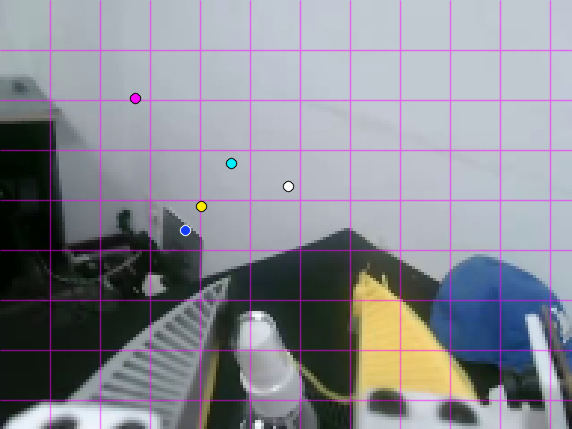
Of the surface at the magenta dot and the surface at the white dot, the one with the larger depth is the surface at the magenta dot.
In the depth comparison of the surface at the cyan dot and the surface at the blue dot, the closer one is the surface at the cyan dot.
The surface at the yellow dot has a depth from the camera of 1.43m.
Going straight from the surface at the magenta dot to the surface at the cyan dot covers 0.63m.
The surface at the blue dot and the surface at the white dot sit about 0.60m from each other.
